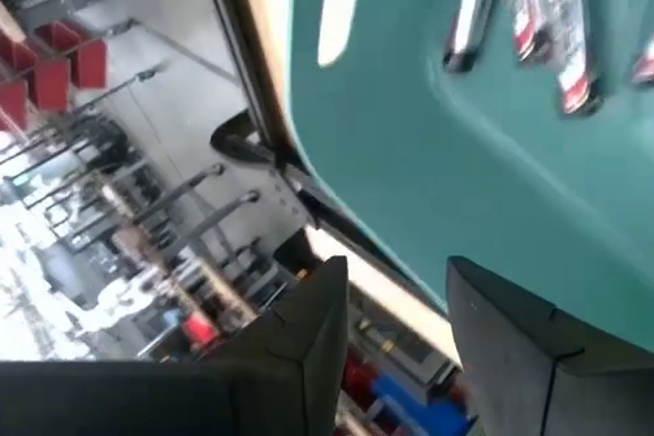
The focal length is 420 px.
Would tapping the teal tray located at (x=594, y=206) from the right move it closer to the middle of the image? Yes
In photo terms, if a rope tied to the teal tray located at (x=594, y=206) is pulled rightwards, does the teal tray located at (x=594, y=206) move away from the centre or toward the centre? Away from the centre
